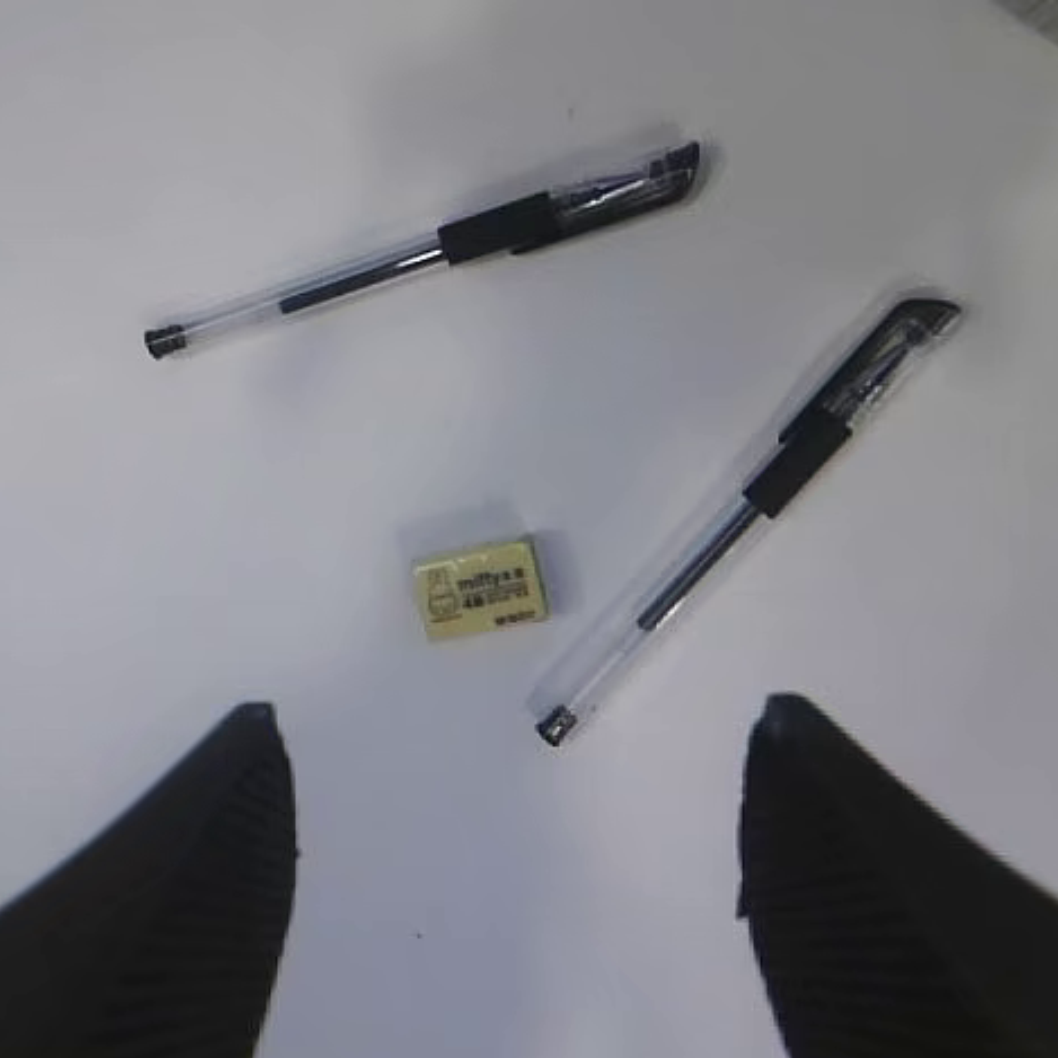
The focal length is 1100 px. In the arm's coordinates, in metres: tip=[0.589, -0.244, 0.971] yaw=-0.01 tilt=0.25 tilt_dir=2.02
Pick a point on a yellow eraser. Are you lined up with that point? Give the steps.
Yellow eraser: at (483, 587)
Spot straight below the gripper: (573, 462)
Gap right in the image ≈ -0.023 m
Gap up in the image ≈ -0.030 m
Image right, in the arm's axes = (cos(yaw), sin(yaw)) = (cos(-0.01), sin(-0.01)) = (1.000, -0.010)
Image up, in the arm's axes = (-sin(yaw), cos(yaw)) = (0.010, 1.000)
Move = gap right · image right + gap up · image up = -0.023 · (1.000, -0.010) + (-0.030) · (0.010, 1.000) = (-0.023, -0.030) m
Target = tip + move = (0.589, -0.244) + (-0.023, -0.030) = (0.566, -0.274) m
Length of the move = √((-0.023)² + (-0.030)²) = 0.038 m
Lined up (within 0.02 m)? 0.038 ≥ 0.02, so no
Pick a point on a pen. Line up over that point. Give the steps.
Pen: at (914, 321)
Spot straight below the gripper: (573, 462)
Gap right in the image ≈ 0.084 m
Gap up in the image ≈ 0.038 m
Image right, in the arm's axes = (cos(yaw), sin(yaw)) = (cos(-0.01), sin(-0.01)) = (1.000, -0.010)
Image up, in the arm's axes = (-sin(yaw), cos(yaw)) = (0.010, 1.000)
Move = gap right · image right + gap up · image up = 0.084 · (1.000, -0.010) + 0.038 · (0.010, 1.000) = (0.084, 0.037) m
Target = tip + move = (0.589, -0.244) + (0.084, 0.037) = (0.673, -0.207) m
Length of the move = √(0.084² + 0.037²) = 0.092 m
Already lined up (within 0.02 m)? 0.092 ≥ 0.02, so no
